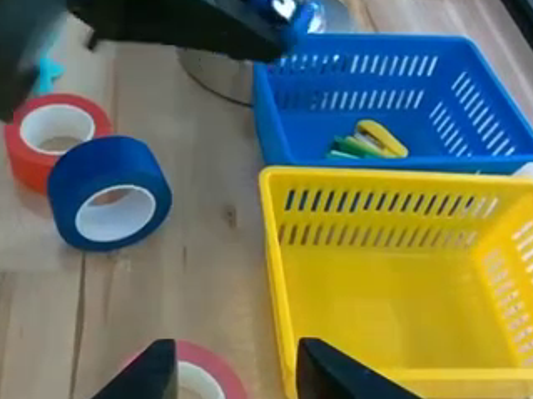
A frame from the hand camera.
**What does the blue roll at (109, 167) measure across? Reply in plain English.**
Roughly 58mm.

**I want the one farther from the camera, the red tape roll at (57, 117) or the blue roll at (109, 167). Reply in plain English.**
The farther one is the red tape roll.

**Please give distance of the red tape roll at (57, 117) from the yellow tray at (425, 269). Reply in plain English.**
Close to 235mm.

